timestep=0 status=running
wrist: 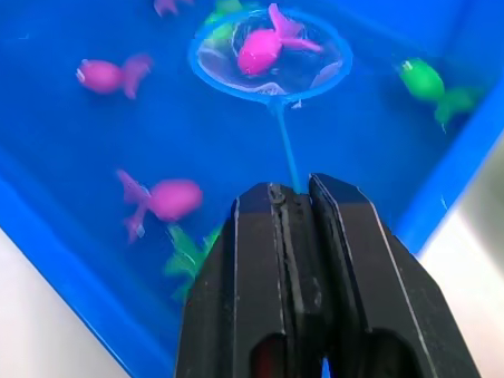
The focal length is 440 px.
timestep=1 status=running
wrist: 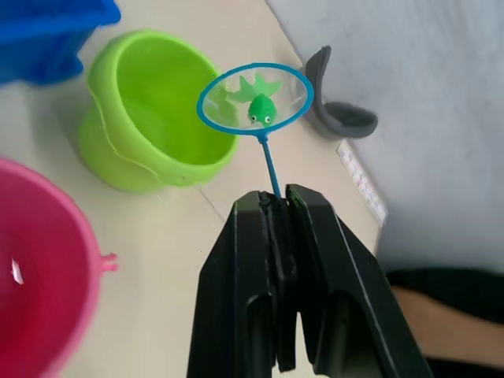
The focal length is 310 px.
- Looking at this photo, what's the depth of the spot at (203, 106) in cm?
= 20.2
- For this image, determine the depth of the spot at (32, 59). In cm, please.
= 22.7
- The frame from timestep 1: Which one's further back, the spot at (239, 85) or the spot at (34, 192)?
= spot at (239, 85)
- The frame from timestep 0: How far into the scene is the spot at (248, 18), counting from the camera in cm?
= 21.6
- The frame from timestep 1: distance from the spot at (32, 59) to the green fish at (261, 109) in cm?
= 18.0
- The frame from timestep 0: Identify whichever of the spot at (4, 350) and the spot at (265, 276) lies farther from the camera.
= spot at (4, 350)
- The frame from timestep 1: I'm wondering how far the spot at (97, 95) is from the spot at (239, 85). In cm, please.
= 9.6
